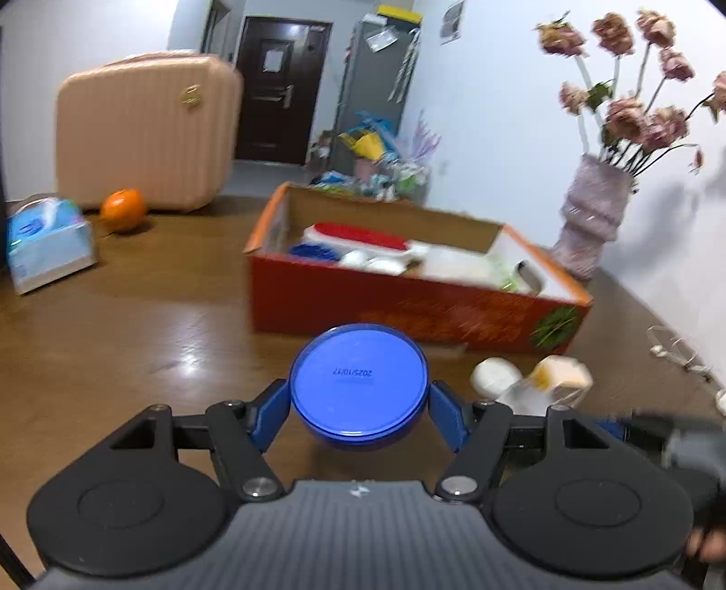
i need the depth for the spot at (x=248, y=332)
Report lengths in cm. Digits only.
26.9

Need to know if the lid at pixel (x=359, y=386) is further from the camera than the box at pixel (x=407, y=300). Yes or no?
No.

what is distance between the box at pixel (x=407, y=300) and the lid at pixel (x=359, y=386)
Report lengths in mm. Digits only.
133

